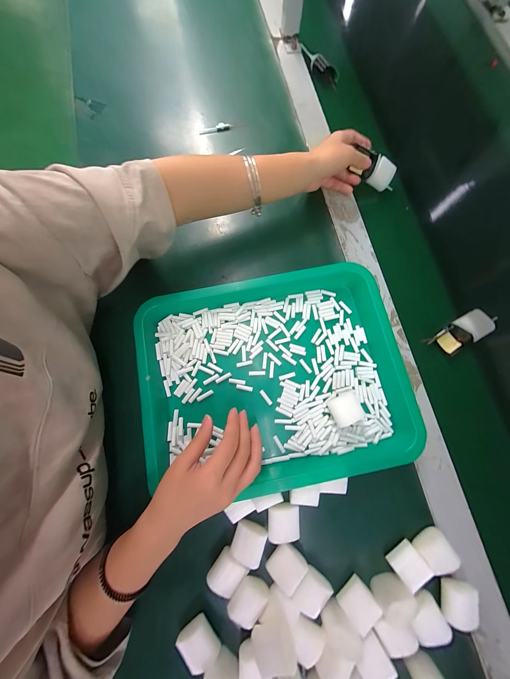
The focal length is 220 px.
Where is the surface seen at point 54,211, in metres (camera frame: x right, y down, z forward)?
(-0.164, -0.105, 0.180)

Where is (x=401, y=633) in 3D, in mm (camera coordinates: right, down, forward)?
(148, 298, 222)

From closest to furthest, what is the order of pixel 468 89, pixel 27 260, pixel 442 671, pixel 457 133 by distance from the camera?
pixel 27 260, pixel 442 671, pixel 468 89, pixel 457 133

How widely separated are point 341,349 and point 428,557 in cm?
24.6

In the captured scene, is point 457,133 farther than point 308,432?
Yes

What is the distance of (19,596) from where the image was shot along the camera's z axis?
145 mm

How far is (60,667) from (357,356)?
421mm

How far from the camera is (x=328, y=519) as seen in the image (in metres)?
0.290

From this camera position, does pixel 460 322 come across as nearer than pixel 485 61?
Yes

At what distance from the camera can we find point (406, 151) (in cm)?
71.5

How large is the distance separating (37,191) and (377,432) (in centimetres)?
42.0

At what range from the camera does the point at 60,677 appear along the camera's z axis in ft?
0.611

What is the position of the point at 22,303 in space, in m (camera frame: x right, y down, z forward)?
(-0.201, -0.031, 0.189)

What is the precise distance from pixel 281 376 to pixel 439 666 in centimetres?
33.2

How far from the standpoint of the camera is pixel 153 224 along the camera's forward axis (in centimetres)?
23.7

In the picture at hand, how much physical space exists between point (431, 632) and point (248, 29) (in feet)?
3.218

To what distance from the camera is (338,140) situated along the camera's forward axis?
11.98 inches

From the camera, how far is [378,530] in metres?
0.274

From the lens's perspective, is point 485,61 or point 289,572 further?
point 485,61

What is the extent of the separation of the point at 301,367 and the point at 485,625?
0.344m

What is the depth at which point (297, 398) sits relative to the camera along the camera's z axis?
293mm

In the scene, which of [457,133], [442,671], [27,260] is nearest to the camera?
[27,260]

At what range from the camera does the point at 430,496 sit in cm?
27.2
